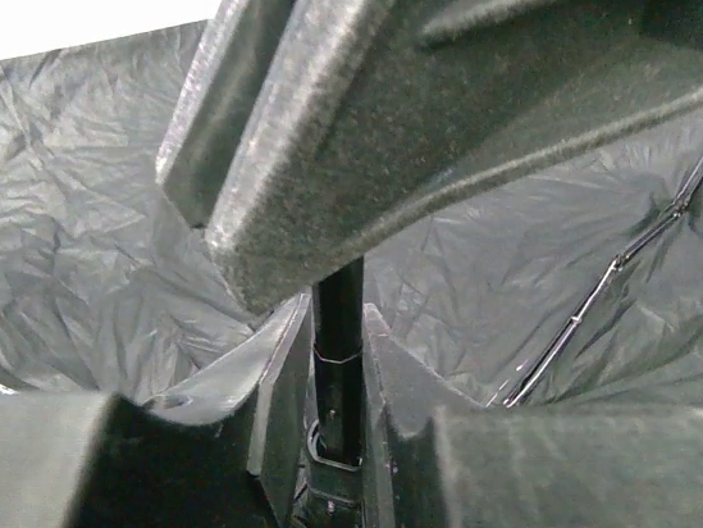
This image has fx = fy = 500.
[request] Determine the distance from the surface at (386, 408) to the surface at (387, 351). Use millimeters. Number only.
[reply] 29
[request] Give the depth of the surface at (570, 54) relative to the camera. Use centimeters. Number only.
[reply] 6.2
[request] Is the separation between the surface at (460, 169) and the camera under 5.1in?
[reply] Yes.
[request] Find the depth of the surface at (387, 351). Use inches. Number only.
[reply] 4.0
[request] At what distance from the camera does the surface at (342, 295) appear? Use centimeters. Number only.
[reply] 9.9
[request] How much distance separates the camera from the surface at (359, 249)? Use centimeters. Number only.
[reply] 6.3
